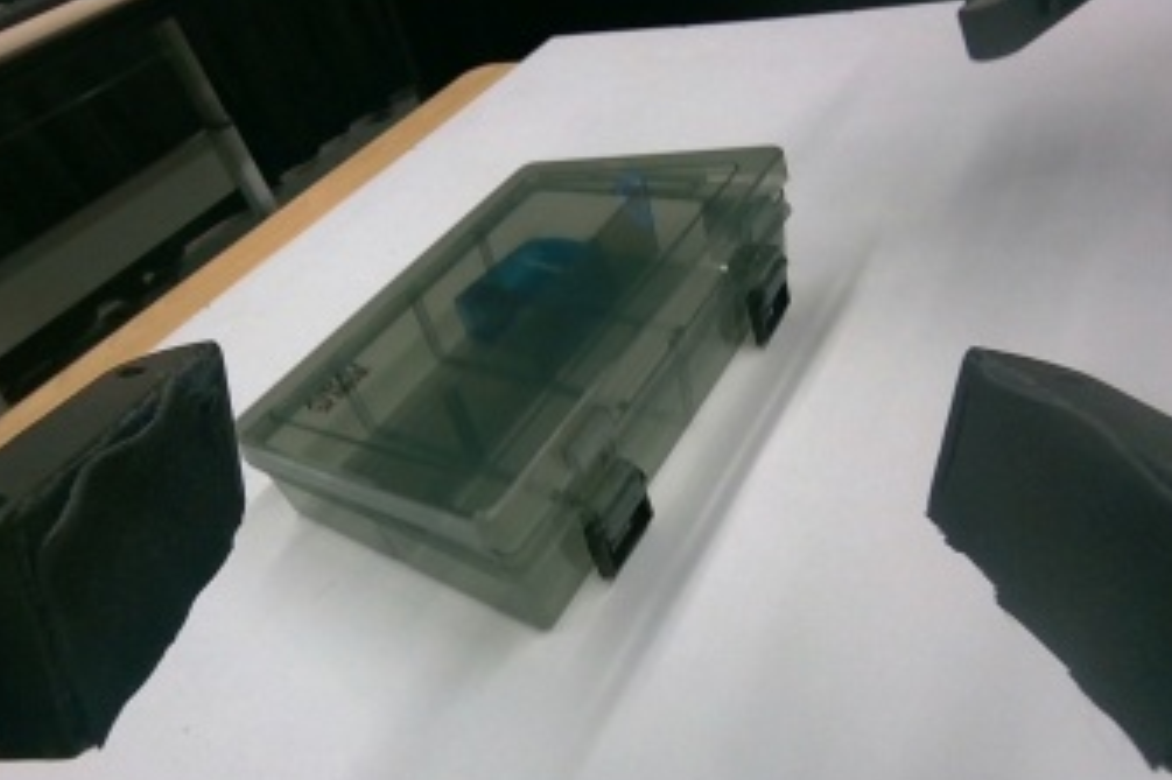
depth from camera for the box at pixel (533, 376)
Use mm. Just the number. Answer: 304
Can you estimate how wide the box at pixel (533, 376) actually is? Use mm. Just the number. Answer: 209
